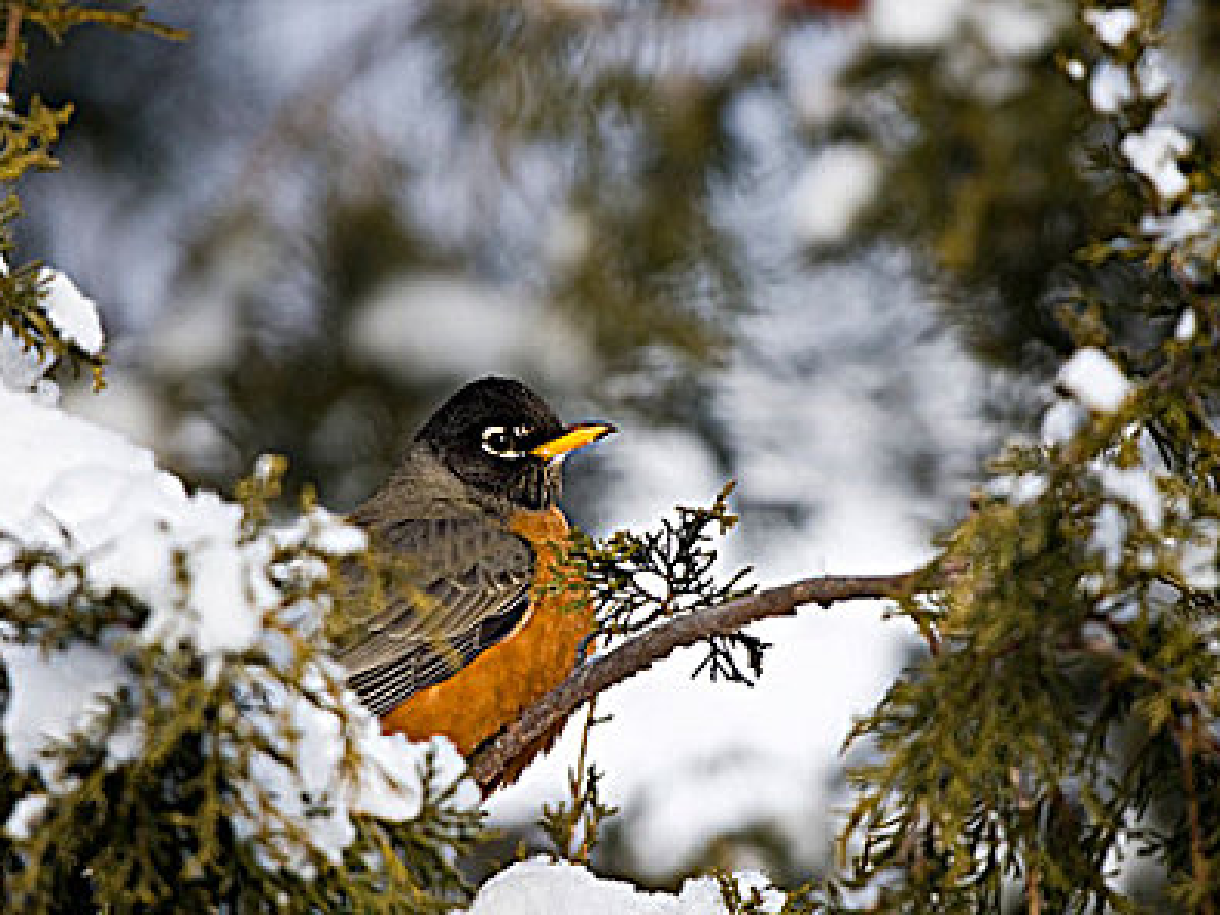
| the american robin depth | 92.2 cm |
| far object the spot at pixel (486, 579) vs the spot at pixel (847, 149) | the spot at pixel (847, 149) |
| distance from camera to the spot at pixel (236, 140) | 131.6 cm |
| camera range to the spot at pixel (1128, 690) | 56.0 cm |
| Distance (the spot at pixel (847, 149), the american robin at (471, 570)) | 34.3 cm |
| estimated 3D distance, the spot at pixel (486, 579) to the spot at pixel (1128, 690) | 39.0 cm |
